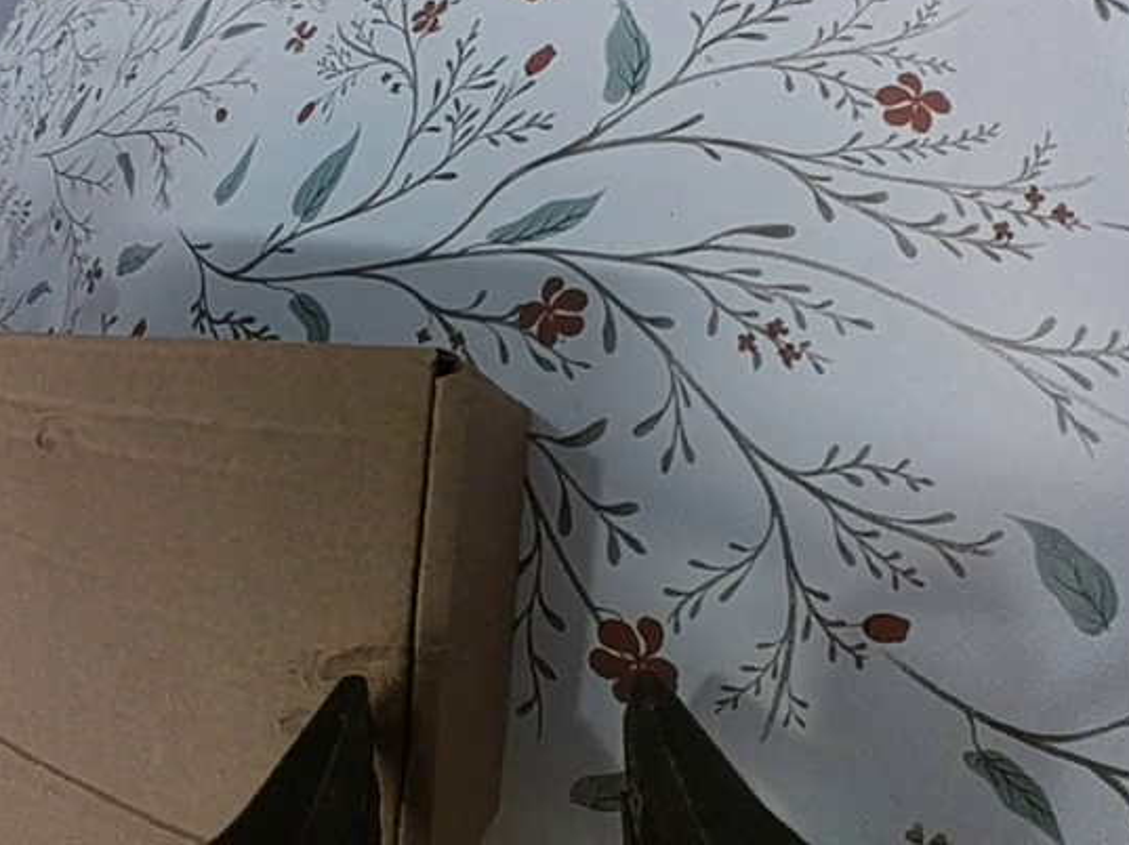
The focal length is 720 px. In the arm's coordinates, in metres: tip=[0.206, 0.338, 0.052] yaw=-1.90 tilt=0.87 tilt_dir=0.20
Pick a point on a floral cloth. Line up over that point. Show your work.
Floral cloth: pixel (749, 141)
Spot straight below the gripper: (497, 705)
Error right in the picture ≈ 0.038 m
Error up in the picture ≈ 0.101 m
Picture right, in the arm's axes = (cos(yaw), sin(yaw)) = (cos(-1.90), sin(-1.90)) = (-0.323, -0.946)
Picture up, in the arm's axes = (-sin(yaw), cos(yaw)) = (0.946, -0.323)
Move = error right * picture right + error up * picture up = 0.038 * (-0.323, -0.946) + 0.101 * (0.946, -0.323) = (0.083, -0.069) m
Target = tip + move = (0.206, 0.338) + (0.083, -0.069) = (0.289, 0.269) m
Distance to move = sqrt(0.083^2 + (-0.069)^2) = 0.108 m
Already lined up (within 0.02 m)? 0.108 >= 0.02, so no
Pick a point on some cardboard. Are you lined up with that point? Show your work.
Cardboard: pixel (165, 534)
Spot straight below the gripper: (497, 705)
Error right in the picture ≈ -0.053 m
Error up in the picture ≈ 0.024 m
Picture right, in the arm's axes = (cos(yaw), sin(yaw)) = (cos(-1.90), sin(-1.90)) = (-0.323, -0.946)
Picture up, in the arm's axes = (-sin(yaw), cos(yaw)) = (0.946, -0.323)
Move = error right * picture right + error up * picture up = -0.053 * (-0.323, -0.946) + 0.024 * (0.946, -0.323) = (0.040, 0.042) m
Target = tip + move = (0.206, 0.338) + (0.040, 0.042) = (0.246, 0.380) m
Distance to move = sqrt(0.040^2 + 0.042^2) = 0.058 m
Lined up (within 0.02 m)? 0.058 >= 0.02, so no
